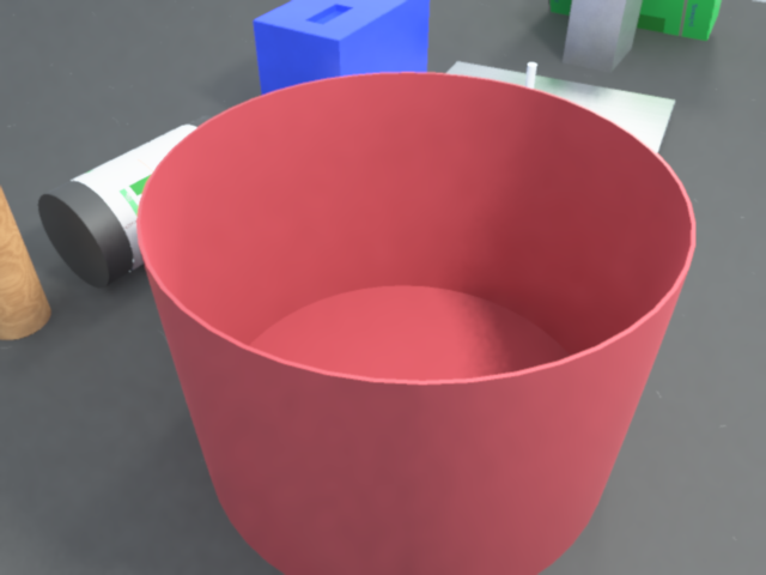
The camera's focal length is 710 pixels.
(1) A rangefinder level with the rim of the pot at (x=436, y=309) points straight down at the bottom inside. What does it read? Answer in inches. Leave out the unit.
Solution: 4.4
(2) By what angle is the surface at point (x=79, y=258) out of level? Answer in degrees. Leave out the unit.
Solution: 90
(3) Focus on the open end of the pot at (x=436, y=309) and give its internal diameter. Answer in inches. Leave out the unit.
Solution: 6.7
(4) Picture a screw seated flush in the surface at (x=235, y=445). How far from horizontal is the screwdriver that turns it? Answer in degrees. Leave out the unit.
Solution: 1
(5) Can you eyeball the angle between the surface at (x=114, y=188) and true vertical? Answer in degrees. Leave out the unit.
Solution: 65
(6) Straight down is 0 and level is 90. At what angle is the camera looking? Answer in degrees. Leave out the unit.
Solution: 50
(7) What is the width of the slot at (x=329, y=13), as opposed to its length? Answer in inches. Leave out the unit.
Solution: 0.5
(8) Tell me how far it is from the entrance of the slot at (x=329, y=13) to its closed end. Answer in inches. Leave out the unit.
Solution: 0.2
